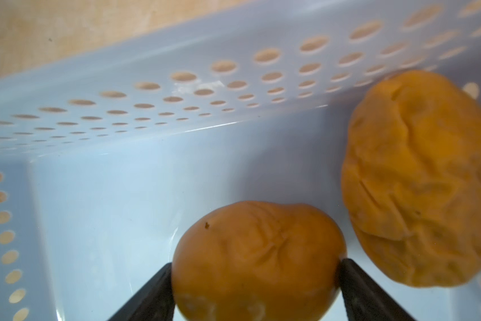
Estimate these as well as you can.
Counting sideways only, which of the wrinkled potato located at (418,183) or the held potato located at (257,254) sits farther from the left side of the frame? The wrinkled potato.
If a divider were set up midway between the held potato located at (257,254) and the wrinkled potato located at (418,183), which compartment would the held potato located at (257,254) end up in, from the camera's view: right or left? Left.
